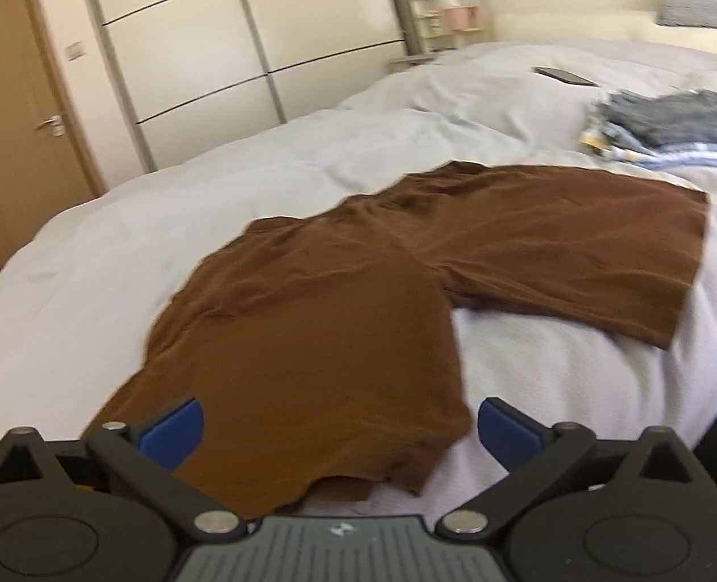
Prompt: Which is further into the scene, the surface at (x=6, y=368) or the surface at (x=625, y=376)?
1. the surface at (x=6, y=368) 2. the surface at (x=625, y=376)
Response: 1

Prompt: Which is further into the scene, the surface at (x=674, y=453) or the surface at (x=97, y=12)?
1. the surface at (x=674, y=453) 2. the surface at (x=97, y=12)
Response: 2

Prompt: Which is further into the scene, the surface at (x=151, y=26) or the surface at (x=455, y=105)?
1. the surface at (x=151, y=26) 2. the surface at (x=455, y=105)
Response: 1

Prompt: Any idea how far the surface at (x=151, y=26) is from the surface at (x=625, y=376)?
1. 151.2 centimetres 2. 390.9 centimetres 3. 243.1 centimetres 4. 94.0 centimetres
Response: 3

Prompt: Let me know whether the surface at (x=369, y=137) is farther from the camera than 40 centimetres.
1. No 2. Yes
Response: 2

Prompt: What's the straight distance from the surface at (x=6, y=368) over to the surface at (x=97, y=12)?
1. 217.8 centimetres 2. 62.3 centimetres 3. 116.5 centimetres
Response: 1

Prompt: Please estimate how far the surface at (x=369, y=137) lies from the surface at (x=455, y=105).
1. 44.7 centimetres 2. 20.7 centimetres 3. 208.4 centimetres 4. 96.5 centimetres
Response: 2

